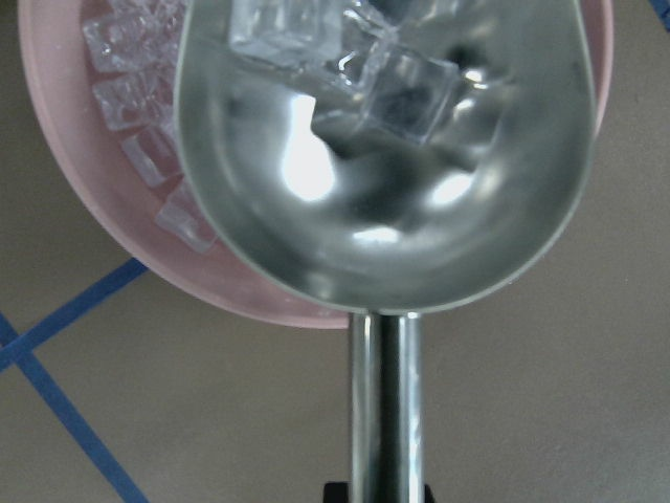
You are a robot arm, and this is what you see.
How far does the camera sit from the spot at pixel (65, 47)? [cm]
Maybe 16.6 cm.
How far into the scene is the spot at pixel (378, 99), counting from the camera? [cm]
It's roughly 13.3 cm from the lens.
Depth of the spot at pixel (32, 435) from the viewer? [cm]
I'd say 25.1 cm.
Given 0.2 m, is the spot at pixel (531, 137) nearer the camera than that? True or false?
true
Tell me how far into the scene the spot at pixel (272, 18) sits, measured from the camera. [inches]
5.0 in from the camera.
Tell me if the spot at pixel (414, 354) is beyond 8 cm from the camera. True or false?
true
